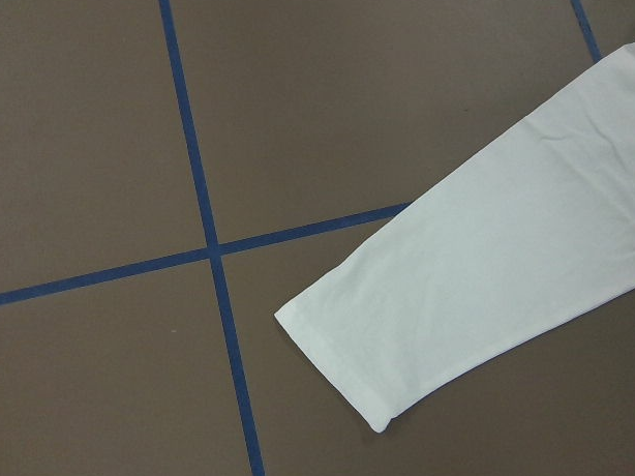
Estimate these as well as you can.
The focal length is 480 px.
what depth is the surface at (444, 190) at
No need to be exact. Answer in a sentence.
Answer: In this image, the depth of the surface at (444, 190) is roughly 44 cm.
Distance of the surface at (476, 170) from the lens? No need to be exact. Answer in a sentence.
Answer: The camera depth at the surface at (476, 170) is 44 cm.
Can you tell how far the surface at (22, 397) is from the camera? No need to be exact. Answer in a sentence.
Answer: The z-distance from the camera to the surface at (22, 397) is 39 cm.
Compute the norm of the vector from the surface at (116, 289) to the surface at (22, 397). No need to be exact. Answer in a sentence.
Answer: From the surface at (116, 289) to the surface at (22, 397) it is 11 cm.
